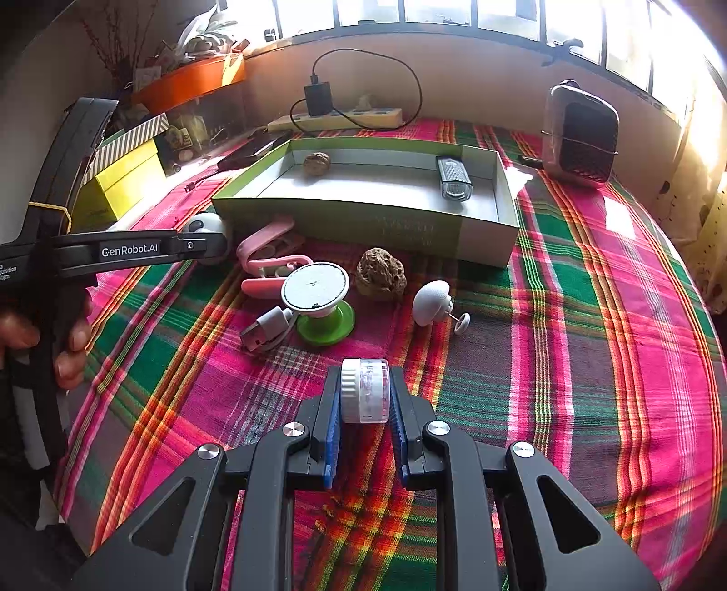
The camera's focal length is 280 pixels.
<question>depth from camera for the spot at (361, 341)
[cm]</question>
<answer>14.9</answer>
<question>How far back from the lens is the spot at (282, 380) in cm?</question>
<answer>13.6</answer>
<question>Camera-to-spot at (401, 230) range in cm?</question>
<answer>18.0</answer>
<question>please estimate depth for the spot at (313, 347)
[cm]</question>
<answer>14.9</answer>
<question>So how far away from us is the spot at (126, 362) in this picture in cm?</question>
<answer>14.8</answer>
<question>Let me know the depth of the spot at (206, 374). [cm]</question>
<answer>14.0</answer>
<question>How far does the spot at (540, 456) lie from the point of view of this shot in cm?</question>
<answer>6.0</answer>
<question>Estimate the real-world distance between the spot at (282, 380) and the spot at (540, 456). [cm]</question>
<answer>12.0</answer>
